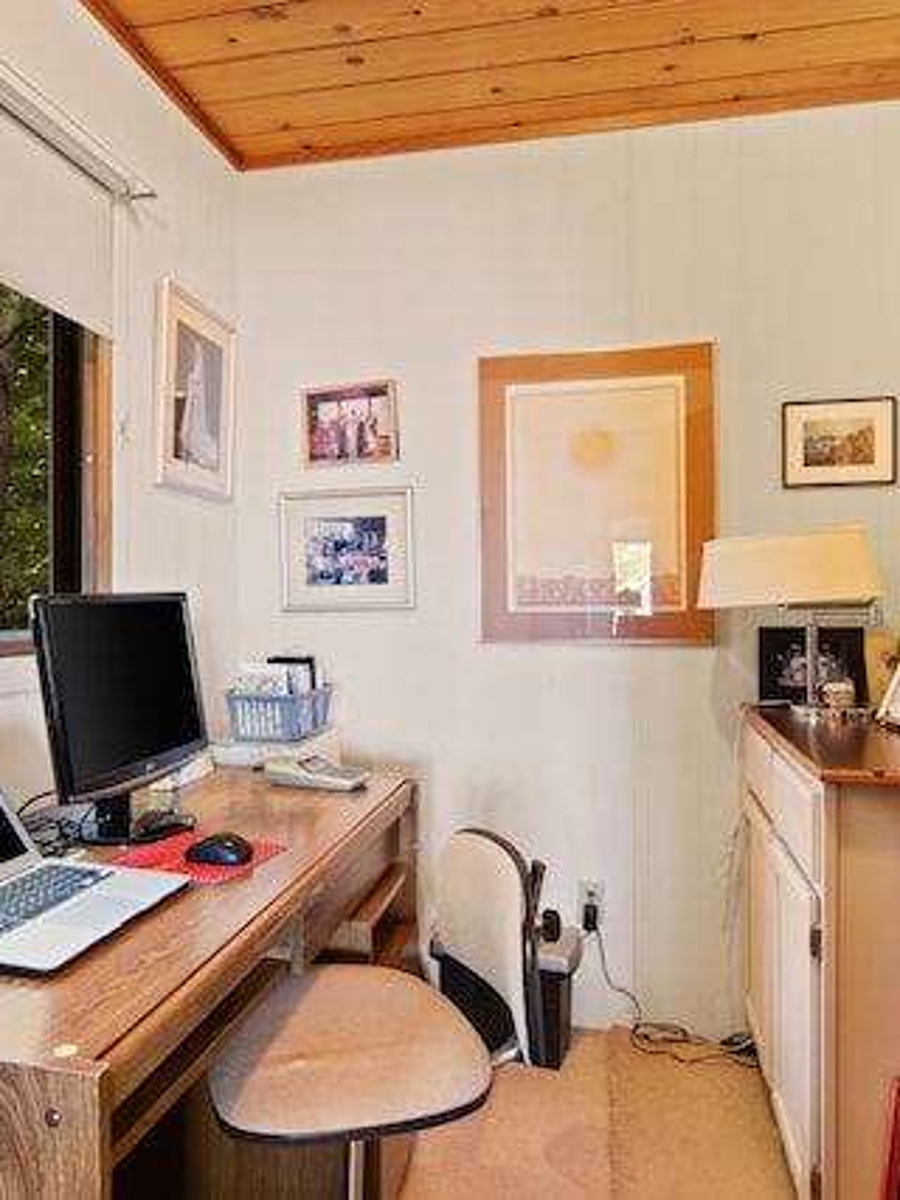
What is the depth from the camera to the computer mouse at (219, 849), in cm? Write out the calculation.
Opposite edges: (185, 851), (255, 851)
Physical size parallel to the image plane ≈ 11.7 cm
Apparent size = 255 − 185 = 70 px
Focal length ≈ 820 px
Distance from the camera = focal length × physical size ÷ apparent size = 820 × 11.7 ÷ 70 = 137.1 cm
